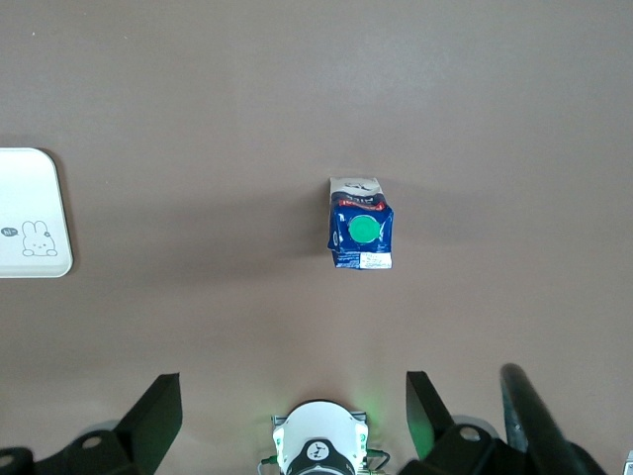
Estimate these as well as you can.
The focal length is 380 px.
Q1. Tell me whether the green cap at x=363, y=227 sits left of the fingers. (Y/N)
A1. N

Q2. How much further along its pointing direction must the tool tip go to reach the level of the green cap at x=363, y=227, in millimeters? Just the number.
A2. 280

